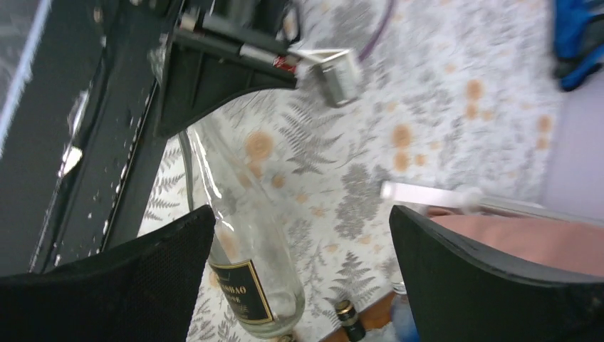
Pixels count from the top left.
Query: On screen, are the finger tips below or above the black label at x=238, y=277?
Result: In the picture, the finger tips are above the black label at x=238, y=277.
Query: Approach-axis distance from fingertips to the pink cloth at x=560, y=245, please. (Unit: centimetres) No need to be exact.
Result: About 7cm, forward only.
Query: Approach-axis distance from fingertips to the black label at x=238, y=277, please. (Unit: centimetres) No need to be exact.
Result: About 3cm, forward only.
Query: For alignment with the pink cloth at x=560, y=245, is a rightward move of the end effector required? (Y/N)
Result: Y
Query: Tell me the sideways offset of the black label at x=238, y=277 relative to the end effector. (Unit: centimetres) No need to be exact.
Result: 6cm left to line up with the black label at x=238, y=277.
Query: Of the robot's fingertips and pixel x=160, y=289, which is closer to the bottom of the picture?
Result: Pixel x=160, y=289 is closer to the bottom edge than the robot's fingertips.
